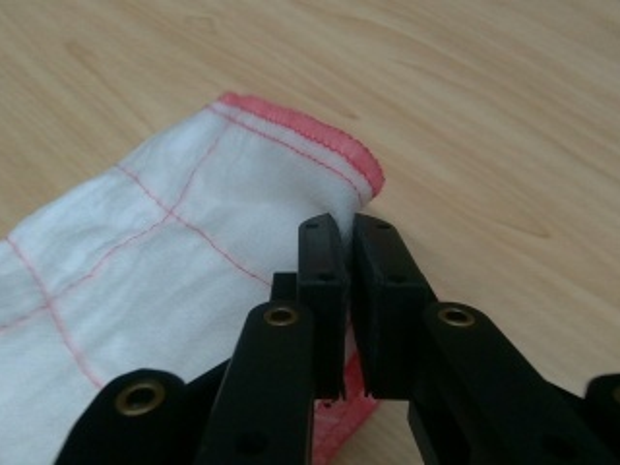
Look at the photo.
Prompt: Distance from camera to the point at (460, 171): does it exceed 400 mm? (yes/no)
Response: no

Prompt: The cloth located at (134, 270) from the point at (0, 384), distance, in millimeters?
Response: about 48 mm

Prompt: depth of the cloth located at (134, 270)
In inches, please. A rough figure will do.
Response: about 6 in

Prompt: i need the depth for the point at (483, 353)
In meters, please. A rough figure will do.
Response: about 0.06 m

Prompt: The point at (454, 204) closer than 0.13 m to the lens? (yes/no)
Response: no

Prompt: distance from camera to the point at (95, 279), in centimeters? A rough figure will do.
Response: about 14 cm

